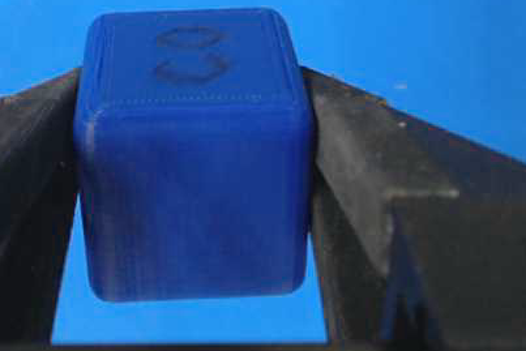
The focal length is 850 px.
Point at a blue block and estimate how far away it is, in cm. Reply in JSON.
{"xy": [192, 152], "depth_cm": 12.2}
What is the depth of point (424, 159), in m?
0.10
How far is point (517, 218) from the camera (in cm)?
8.3
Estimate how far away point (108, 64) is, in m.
0.13
